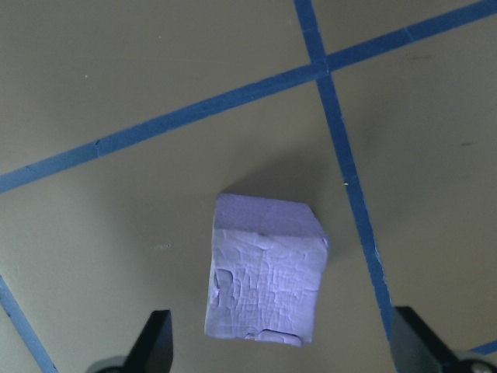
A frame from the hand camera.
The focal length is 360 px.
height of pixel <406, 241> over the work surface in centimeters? 0.0 centimeters
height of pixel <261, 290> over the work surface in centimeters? 6.3 centimeters
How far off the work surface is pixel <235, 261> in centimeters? 6.2 centimeters
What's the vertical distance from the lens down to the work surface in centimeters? 22.3 centimeters
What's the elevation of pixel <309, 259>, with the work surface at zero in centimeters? 6.2 centimeters
